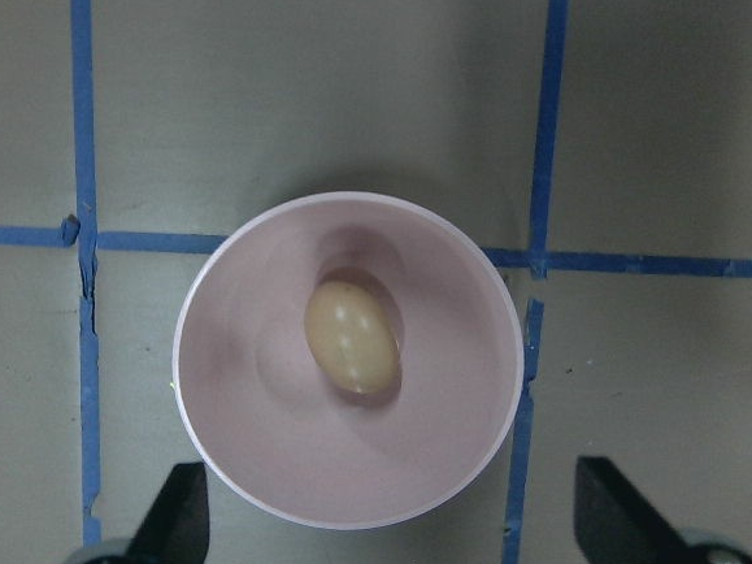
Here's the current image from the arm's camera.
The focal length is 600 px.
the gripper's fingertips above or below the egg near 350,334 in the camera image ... below
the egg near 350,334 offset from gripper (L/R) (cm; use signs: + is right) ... -0.8
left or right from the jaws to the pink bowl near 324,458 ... left
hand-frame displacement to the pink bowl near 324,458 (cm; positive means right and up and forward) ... [-2.1, -5.6, 13.5]
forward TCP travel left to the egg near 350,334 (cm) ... 12.1
